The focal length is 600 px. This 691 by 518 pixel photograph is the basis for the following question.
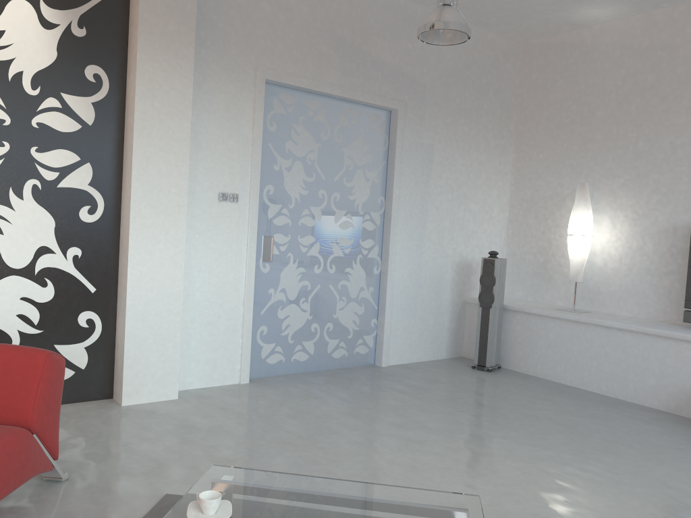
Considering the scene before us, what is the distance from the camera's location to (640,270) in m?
5.60

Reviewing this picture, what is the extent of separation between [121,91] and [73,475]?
99.6 inches

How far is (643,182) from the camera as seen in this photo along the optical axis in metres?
5.59

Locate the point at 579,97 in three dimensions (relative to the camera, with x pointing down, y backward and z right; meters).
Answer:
(-1.65, -6.13, 2.40)

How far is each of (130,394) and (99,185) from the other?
1.46 meters

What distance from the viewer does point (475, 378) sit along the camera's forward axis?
554 centimetres

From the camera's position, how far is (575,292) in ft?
19.0

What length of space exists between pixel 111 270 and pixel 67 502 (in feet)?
6.09

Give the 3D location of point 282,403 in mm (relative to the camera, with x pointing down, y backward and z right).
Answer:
(1062, -4412, -465)

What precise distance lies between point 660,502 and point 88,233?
380 centimetres

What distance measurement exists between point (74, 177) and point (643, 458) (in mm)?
4080

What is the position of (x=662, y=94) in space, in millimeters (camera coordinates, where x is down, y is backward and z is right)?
(-1501, -5466, 2900)

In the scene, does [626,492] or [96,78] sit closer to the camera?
[626,492]

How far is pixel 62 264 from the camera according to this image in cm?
400

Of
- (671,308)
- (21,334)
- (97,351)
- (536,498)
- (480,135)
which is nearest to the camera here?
(536,498)

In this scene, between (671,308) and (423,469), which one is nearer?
(423,469)

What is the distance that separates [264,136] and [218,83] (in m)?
0.58

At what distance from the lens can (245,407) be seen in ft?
14.0

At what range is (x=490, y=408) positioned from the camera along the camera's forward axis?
4.60 metres

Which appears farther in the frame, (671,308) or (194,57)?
(671,308)

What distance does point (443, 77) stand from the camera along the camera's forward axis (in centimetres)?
601

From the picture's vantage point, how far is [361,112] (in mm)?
5537

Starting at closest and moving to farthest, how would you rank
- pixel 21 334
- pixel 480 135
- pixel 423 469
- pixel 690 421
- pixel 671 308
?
pixel 423 469
pixel 21 334
pixel 690 421
pixel 671 308
pixel 480 135
